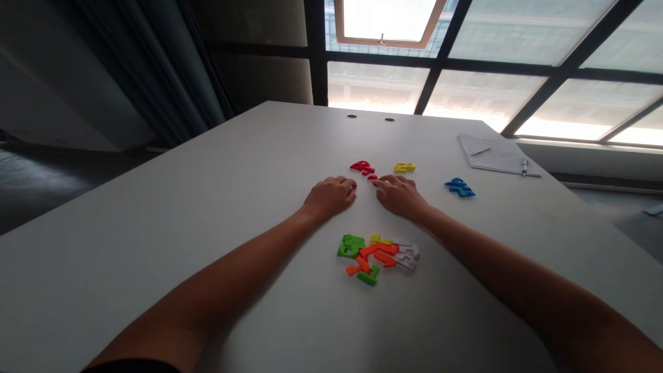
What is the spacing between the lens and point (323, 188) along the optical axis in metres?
0.417

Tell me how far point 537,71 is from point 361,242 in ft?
6.373

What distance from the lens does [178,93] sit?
1.382 m

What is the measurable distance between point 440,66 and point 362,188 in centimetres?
133.8

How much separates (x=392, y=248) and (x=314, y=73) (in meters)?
1.604

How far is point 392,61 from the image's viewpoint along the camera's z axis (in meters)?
1.167

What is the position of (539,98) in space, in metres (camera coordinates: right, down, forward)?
(1.577, -0.880, 1.193)

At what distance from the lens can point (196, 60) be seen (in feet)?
4.088

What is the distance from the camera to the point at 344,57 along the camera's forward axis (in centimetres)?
117.1

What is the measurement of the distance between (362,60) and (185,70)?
1.177 m

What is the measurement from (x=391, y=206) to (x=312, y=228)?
0.595 feet

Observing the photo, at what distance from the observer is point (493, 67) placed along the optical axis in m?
1.068

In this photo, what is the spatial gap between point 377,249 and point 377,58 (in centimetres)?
155.7

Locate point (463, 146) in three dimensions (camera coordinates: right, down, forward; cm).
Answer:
(52.4, -21.0, 67.1)

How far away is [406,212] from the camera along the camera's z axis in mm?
381

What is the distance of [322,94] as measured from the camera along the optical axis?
1419 millimetres

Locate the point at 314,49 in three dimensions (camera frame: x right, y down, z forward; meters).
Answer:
(-0.108, -1.195, 1.162)

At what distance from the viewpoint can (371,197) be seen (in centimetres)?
45.8
